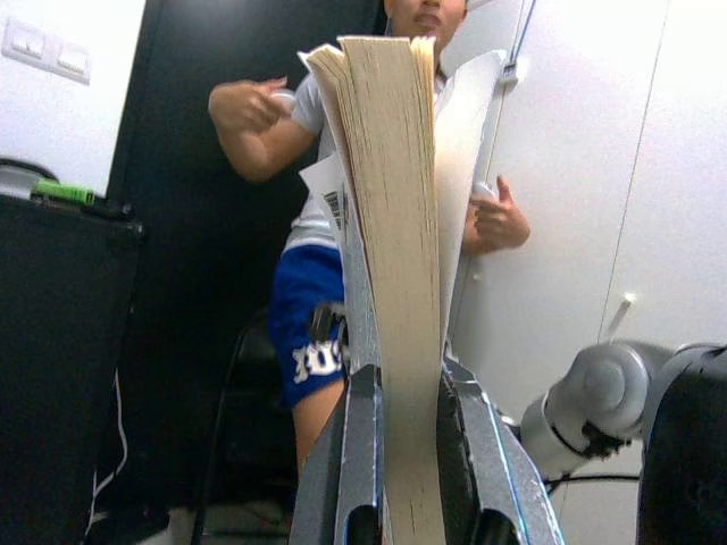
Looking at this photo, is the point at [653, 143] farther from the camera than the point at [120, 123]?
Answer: nope
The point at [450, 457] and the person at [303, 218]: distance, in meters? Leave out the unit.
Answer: 0.848
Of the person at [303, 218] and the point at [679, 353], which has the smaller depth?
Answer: point at [679, 353]
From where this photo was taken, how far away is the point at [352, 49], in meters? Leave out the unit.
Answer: 0.090
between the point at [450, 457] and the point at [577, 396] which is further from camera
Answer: point at [577, 396]
